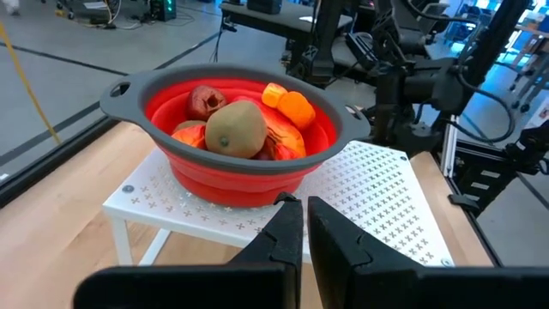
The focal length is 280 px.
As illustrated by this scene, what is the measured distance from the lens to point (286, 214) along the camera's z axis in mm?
87

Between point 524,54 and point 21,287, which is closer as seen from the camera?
point 21,287

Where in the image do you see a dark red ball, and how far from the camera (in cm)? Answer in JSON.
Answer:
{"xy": [204, 100], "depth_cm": 27.4}

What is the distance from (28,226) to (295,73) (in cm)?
58.7

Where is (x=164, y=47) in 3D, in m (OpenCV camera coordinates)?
(-1.379, -1.346, 3.384)

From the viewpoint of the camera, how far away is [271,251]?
6.4cm

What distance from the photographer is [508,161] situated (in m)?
0.725

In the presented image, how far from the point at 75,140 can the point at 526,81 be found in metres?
5.390

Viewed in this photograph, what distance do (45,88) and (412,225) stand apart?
9.150ft

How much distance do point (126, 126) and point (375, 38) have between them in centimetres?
50.0

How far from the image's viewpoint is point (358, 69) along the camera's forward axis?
1027mm

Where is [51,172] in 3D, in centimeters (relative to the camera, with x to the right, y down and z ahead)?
(-34.8, 2.4, 42.4)

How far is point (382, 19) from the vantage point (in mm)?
464

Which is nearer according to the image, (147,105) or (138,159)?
(147,105)

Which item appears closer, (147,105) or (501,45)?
(147,105)

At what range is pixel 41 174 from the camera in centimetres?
41.3

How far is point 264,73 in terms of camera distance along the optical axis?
1.105 feet

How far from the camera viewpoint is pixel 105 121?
1.757 ft
